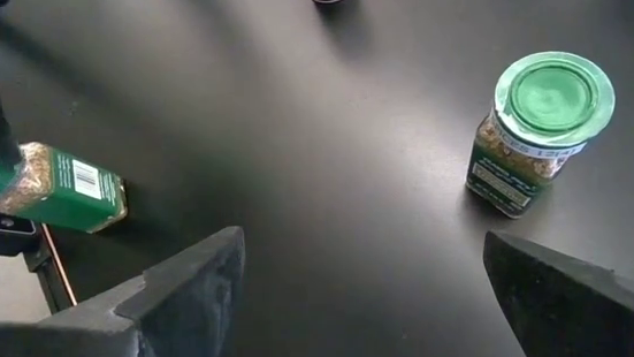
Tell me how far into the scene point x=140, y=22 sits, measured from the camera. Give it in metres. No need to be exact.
Point x=140, y=22 sits about 0.43 m away.

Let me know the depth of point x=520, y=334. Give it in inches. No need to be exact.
Somewhere near 3 in.

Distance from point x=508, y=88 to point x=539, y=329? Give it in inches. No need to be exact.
That's roughly 4 in.

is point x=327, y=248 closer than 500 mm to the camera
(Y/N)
Y

